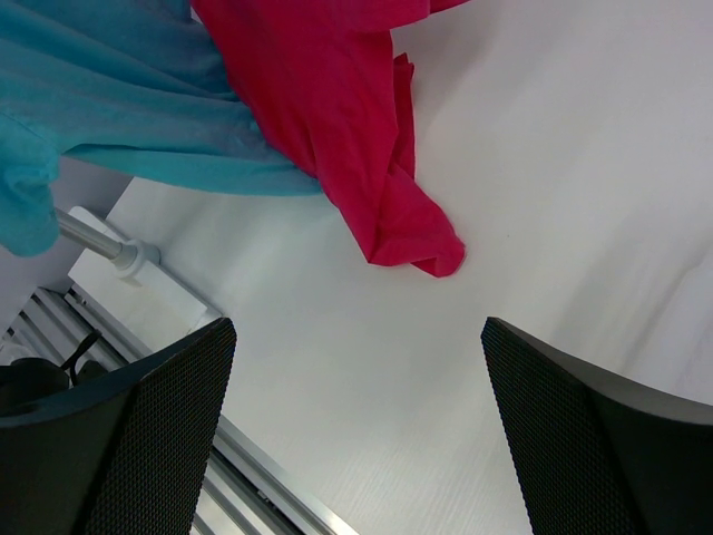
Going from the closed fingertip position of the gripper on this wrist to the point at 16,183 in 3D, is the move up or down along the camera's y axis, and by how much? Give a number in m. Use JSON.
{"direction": "up", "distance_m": 0.078}

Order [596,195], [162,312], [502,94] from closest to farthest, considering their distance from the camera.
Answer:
[596,195]
[502,94]
[162,312]

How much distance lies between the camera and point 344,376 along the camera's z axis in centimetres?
39.9

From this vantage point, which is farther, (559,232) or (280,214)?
(280,214)

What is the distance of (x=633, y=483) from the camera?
0.068 m

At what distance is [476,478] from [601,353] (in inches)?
5.17

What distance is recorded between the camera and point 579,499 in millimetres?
86

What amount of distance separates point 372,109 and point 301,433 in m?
0.318

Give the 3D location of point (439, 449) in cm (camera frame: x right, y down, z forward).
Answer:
(6.2, 14.0, 34.2)

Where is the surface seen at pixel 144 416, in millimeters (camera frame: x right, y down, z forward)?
(-45, 30, 90)

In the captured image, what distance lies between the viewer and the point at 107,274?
599 millimetres

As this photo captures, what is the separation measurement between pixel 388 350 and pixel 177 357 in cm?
29.6

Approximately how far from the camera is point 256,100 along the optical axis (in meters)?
0.484

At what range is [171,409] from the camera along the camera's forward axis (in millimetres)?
102

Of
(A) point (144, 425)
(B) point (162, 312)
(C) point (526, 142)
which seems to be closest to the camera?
(A) point (144, 425)

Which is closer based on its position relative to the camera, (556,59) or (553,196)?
(553,196)

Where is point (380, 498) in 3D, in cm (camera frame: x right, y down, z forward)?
(1.5, 18.1, 34.7)

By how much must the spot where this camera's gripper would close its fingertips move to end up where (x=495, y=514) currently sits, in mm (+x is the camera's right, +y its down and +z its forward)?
(98, 155, 162)

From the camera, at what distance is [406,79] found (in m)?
0.480

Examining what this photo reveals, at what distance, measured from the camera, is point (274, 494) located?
1.278ft

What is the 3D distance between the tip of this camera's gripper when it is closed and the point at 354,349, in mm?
260

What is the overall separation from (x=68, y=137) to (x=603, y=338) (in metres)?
0.412

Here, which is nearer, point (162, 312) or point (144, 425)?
point (144, 425)

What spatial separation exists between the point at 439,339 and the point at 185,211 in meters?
0.393

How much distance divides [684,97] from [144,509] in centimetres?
46.8

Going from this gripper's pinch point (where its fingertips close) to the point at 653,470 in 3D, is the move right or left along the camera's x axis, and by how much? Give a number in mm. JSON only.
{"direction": "right", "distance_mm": 45}

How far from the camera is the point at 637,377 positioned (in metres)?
0.306
